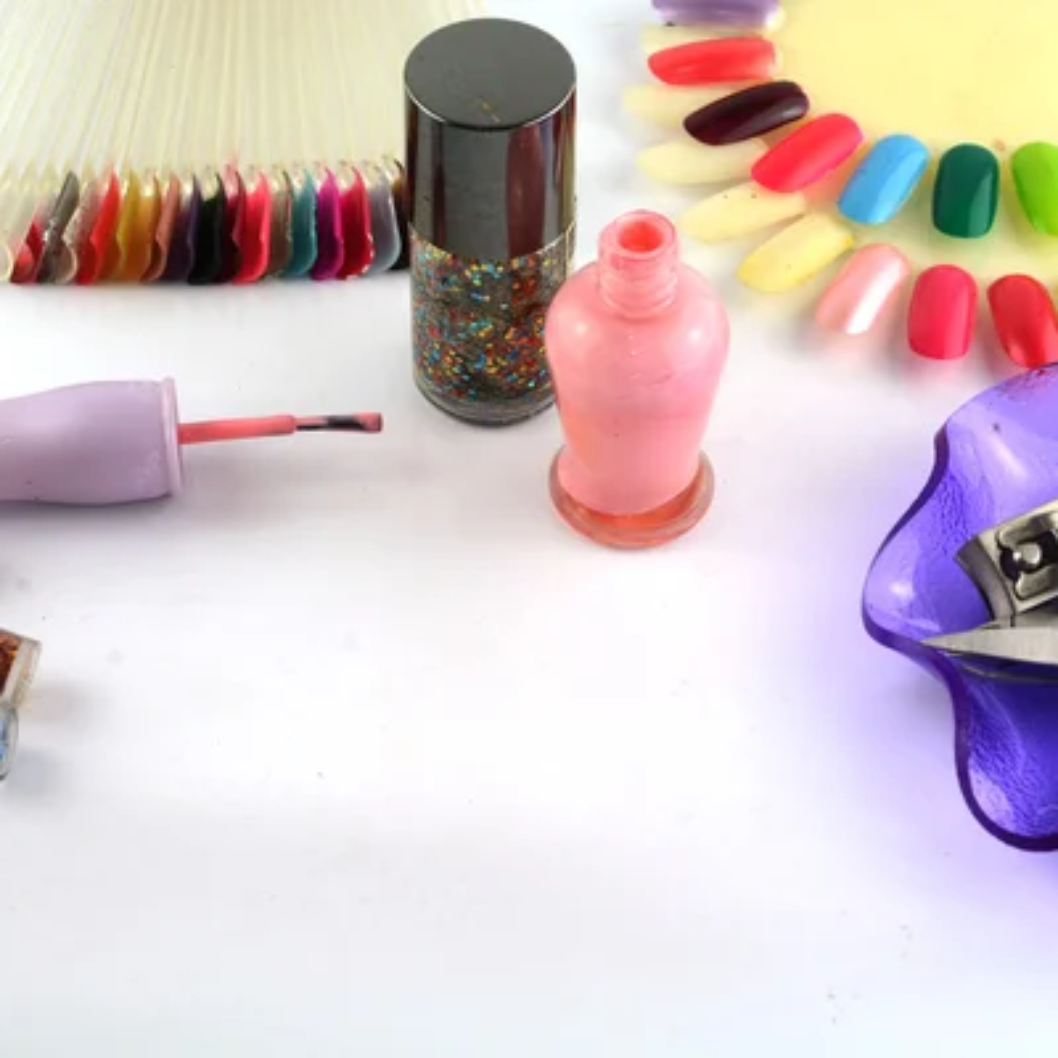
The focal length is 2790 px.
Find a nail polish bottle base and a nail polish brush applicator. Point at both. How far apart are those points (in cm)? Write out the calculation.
Nail polish bottle base: pixel (638, 522), depth ≈ 48.1 cm
Nail polish brush applicator: pixel (72, 445), depth ≈ 46.6 cm
Offset in the image plane ≈ 9.6 cm
Depth offset = 48.1 - 46.6 = 1.5 cm
Total distance = √(offset in the image plane² + depth offset²) = √(9.6² + 1.5²) = 9.7 cm
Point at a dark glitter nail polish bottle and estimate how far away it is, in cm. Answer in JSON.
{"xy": [490, 210], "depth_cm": 45.5}
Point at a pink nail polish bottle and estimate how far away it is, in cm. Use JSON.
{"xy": [636, 387], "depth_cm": 45.3}
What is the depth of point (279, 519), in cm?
48.1
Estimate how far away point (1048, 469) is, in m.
0.48
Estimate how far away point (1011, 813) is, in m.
0.44
